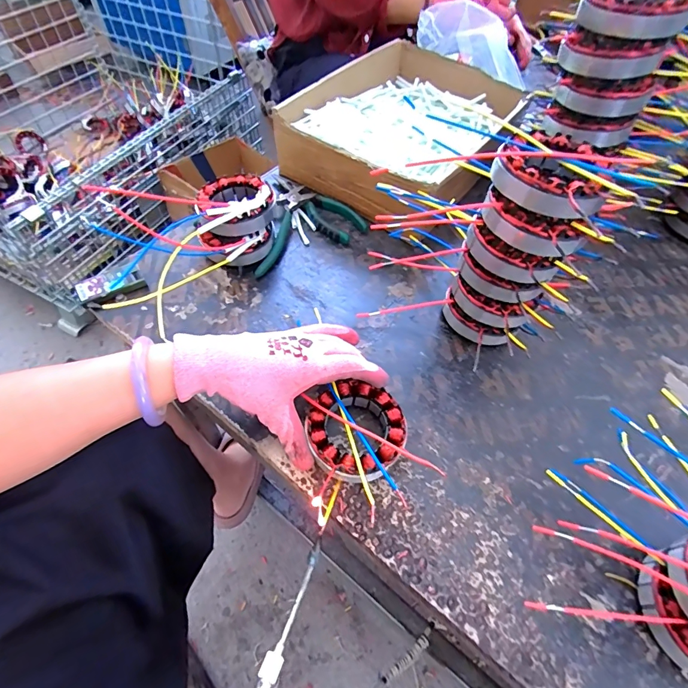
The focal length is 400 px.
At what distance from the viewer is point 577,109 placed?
408mm

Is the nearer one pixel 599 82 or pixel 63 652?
pixel 63 652

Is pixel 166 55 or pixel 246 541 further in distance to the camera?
pixel 166 55

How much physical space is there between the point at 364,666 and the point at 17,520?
0.671 metres

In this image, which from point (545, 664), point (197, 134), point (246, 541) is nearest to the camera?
point (545, 664)

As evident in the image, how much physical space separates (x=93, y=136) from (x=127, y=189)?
2.055 ft

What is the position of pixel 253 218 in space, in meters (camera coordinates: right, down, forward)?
(-0.097, -0.135, 0.434)

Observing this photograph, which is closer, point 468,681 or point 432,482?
point 432,482

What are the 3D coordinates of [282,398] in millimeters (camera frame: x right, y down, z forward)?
(-49, 44, 322)

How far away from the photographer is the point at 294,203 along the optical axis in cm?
51.9

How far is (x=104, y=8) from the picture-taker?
1230 mm

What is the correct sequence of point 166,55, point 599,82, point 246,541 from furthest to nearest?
point 166,55
point 246,541
point 599,82

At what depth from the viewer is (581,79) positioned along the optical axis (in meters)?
0.384

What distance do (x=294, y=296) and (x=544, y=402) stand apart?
28.6 centimetres

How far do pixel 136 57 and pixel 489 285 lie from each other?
1.544 m

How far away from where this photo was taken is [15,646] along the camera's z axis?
0.280 metres

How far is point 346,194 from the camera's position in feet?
1.732

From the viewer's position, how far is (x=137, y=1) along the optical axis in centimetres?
114.2

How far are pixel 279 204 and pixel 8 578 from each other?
1.462 ft

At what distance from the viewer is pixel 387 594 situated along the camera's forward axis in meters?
0.654

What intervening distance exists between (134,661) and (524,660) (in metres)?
0.336

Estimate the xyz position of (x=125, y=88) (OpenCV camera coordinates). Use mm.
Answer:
(-724, -847, 1339)

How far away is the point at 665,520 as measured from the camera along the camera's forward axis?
344 millimetres
